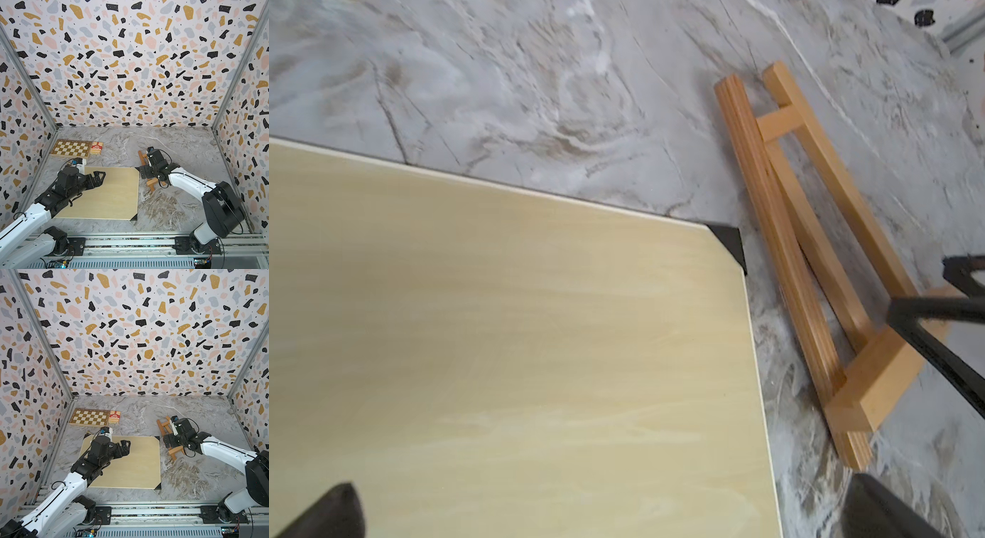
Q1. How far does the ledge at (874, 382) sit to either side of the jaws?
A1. 17.9 centimeters to the right

